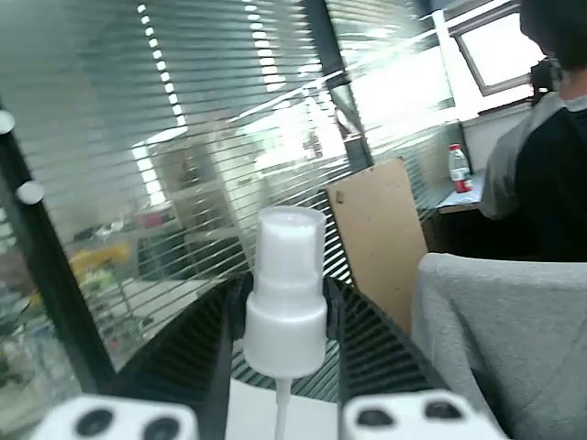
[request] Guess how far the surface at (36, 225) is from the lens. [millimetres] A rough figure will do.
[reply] 567 mm or so.
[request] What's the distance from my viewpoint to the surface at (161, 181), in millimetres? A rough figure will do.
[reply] Maybe 713 mm.
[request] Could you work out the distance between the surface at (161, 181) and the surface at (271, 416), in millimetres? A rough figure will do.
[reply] Around 418 mm.
